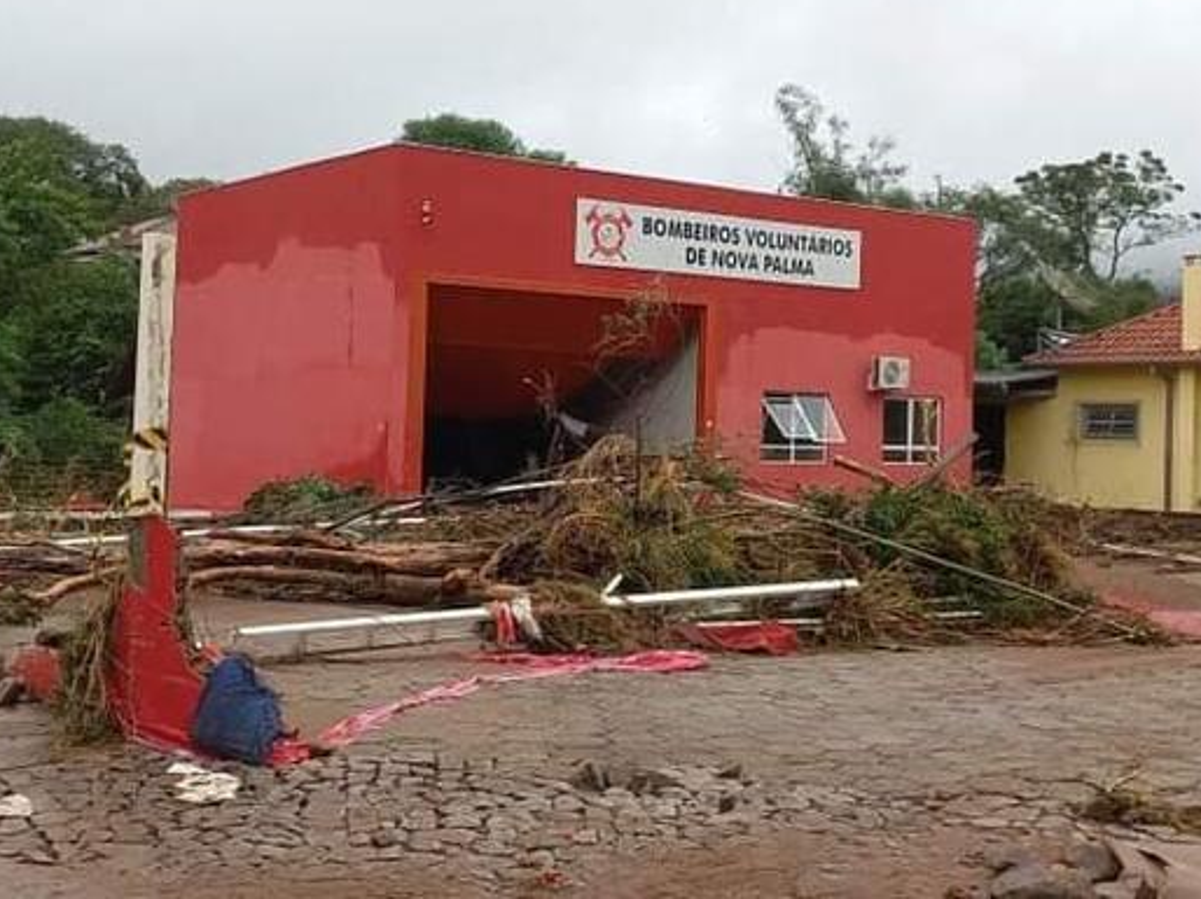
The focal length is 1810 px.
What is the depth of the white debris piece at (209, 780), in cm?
731.6
